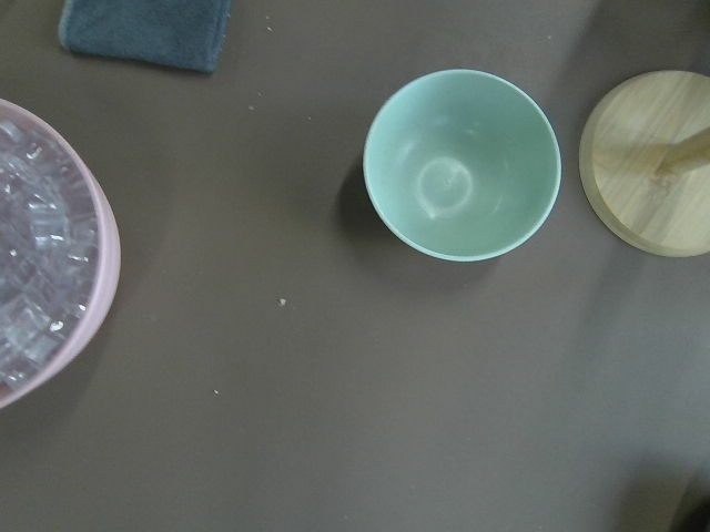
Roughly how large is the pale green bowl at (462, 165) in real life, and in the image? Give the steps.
Physical span ≈ 13.3 cm
Edge pixels: (364, 165), (560, 165)
Span in pixels = 560 - 364 = 196 px
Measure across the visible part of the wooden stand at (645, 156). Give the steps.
Physical span ≈ 13.9 cm
Edge pixels: (645, 74), (645, 249)
Span in pixels = 249 - 74 = 175 px
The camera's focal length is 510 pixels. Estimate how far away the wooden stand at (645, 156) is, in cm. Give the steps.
Distance from the camera = focal length × physical span / span in pixels = 510 × 13.9 / 175 = 40.5 cm
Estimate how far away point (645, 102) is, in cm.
40.2
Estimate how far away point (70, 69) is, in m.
0.406
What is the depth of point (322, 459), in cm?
37.8
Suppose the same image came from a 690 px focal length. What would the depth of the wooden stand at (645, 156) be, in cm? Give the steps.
Distance from the camera = focal length × physical span / span in pixels = 690 × 13.9 / 175 = 54.8 cm
